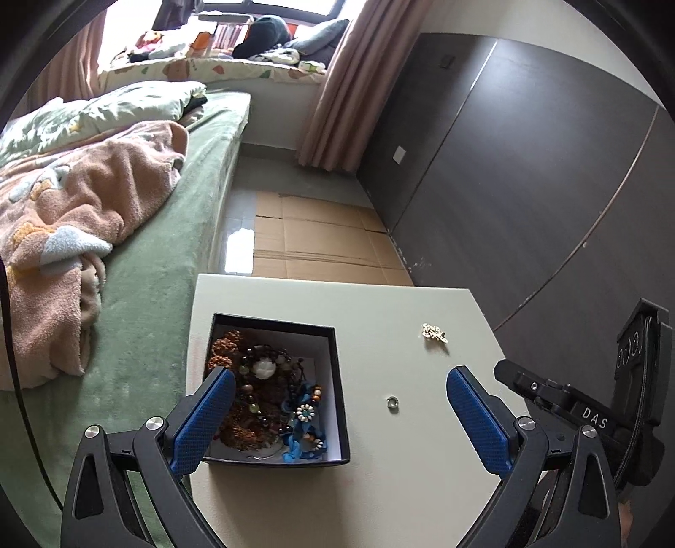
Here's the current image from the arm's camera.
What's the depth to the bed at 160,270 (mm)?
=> About 256 mm from the camera.
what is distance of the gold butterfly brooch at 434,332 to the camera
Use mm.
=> 336 mm.
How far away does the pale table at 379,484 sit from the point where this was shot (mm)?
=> I'd estimate 191 mm.
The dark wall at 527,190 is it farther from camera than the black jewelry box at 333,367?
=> Yes
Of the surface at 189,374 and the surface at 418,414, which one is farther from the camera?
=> Looks like the surface at 418,414.
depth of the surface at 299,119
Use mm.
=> Maybe 1321 mm.
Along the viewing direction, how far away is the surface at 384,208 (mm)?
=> 1375 mm, roughly.
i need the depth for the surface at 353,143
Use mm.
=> Estimated at 1429 mm.
